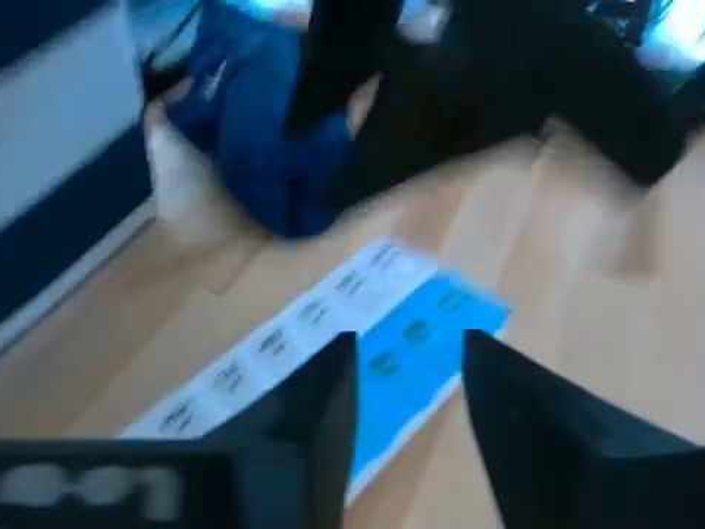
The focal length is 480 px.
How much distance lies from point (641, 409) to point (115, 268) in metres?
0.34

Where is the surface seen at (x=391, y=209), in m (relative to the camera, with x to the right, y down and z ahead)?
(0.030, -0.042, 0.366)

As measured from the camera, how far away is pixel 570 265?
0.31 m

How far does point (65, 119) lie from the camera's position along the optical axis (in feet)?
0.83

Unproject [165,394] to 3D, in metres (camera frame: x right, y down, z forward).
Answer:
(-0.103, 0.072, 0.265)

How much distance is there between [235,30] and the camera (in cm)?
40.6

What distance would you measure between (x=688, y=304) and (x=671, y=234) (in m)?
0.07

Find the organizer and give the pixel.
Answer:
(397, 366)

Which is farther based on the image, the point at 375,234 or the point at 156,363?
the point at 375,234

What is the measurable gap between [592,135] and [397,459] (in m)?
0.17

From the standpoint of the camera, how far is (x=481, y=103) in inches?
4.99

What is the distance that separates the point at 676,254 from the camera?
0.30 metres

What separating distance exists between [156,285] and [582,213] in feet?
1.01

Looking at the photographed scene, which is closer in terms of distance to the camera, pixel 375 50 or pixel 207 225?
pixel 375 50

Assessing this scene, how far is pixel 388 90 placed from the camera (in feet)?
0.48

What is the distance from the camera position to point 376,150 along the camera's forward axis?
0.16 meters

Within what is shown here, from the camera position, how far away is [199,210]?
38.6 cm

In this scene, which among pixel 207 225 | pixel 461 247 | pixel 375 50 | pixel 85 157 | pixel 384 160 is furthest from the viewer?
pixel 207 225
